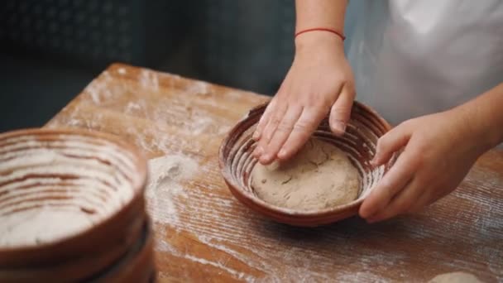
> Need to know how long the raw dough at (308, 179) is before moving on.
The longest side of the raw dough at (308, 179) is approximately 12.6cm.
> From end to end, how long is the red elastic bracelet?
The longest visible dimension of the red elastic bracelet is 6.4cm.
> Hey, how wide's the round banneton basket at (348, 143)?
For the round banneton basket at (348, 143), the width is 20.9cm.
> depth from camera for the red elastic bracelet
The red elastic bracelet sits 104.0cm from the camera.
